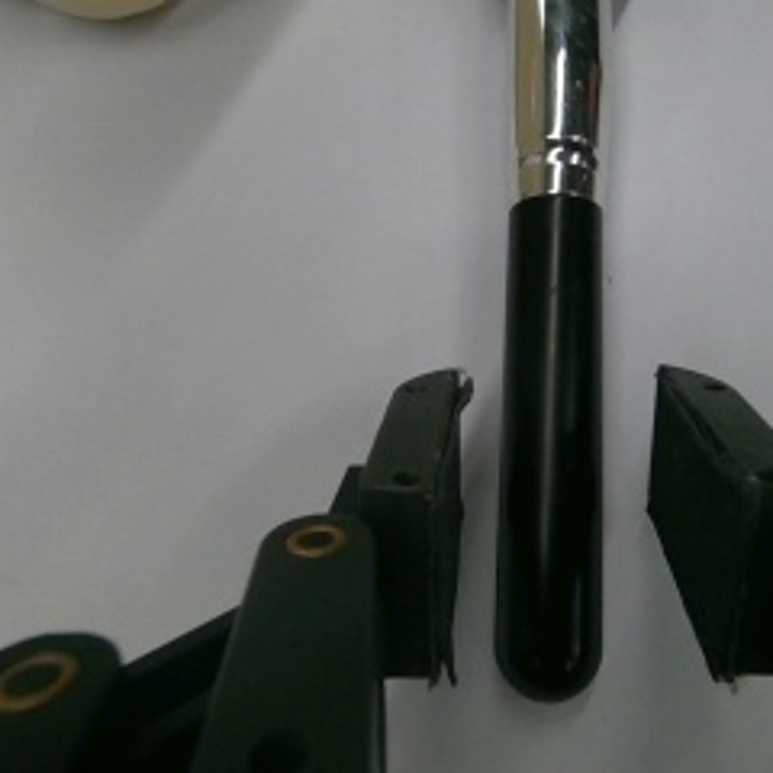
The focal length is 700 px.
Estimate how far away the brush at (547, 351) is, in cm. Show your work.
Real size: about 1.3 cm
Opposite edges: (507, 351), (600, 351)
Size in pixels = 600 - 507 = 93 px
Depth = focal length * real size / size in pixels = 700 * 1.3 / 93 = 9.8 cm
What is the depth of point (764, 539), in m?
0.07
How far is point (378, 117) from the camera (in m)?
0.14
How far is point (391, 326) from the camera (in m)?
0.13
